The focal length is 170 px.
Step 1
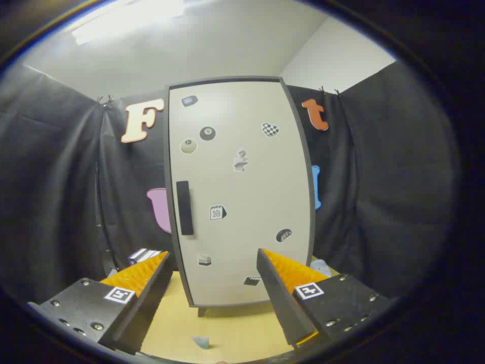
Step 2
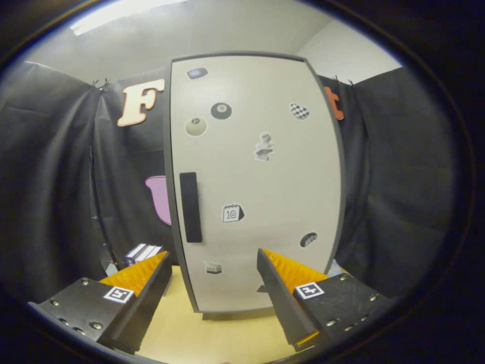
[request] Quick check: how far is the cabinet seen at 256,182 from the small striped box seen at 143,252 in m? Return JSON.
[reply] {"estimate_m": 0.545}
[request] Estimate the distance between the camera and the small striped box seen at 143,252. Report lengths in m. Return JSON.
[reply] {"estimate_m": 0.505}
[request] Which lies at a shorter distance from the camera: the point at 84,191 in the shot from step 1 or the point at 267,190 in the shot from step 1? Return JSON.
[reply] {"estimate": "point at 267,190 in the shot from step 1"}
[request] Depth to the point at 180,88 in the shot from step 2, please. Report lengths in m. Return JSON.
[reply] {"estimate_m": 0.292}
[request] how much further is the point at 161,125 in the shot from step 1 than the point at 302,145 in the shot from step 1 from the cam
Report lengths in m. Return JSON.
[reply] {"estimate_m": 0.414}
